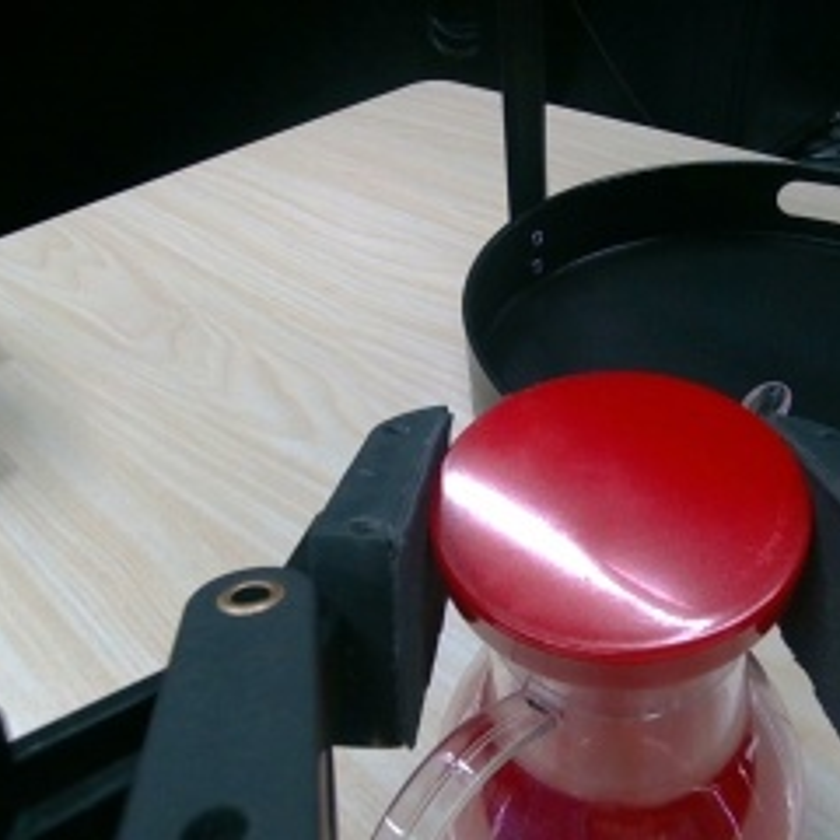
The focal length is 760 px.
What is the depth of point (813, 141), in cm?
207.1
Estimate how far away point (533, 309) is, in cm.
36.5
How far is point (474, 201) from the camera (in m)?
0.461
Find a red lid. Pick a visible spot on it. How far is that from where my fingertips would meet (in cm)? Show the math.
Where the fingertips would meet: at (594, 463), depth ≈ 11.2 cm
Red lid: at (624, 516), depth ≈ 8.1 cm
Forward = object depth - fingertip depth = 8.1 - 11.2 = -3.1 cm
Right of the fingertips ≈ 0.1 cm
Down from the fingertips ≈ 0.4 cm
Straight-line distance = √(forward² + right² + down²) = √((-3.1)² + 0.1² + 0.4²) = 3.1 cm
